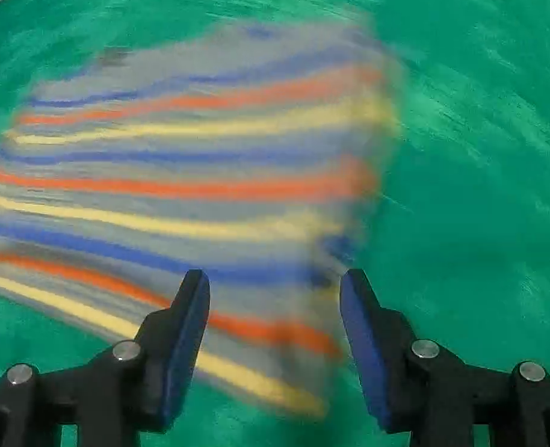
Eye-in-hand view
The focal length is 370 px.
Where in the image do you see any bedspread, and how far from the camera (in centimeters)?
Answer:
(x=537, y=130), 17.8 cm
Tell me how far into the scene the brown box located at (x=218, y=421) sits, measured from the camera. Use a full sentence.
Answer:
The camera can't see the brown box from here.
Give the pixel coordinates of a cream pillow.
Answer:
I can't see the cream pillow here.
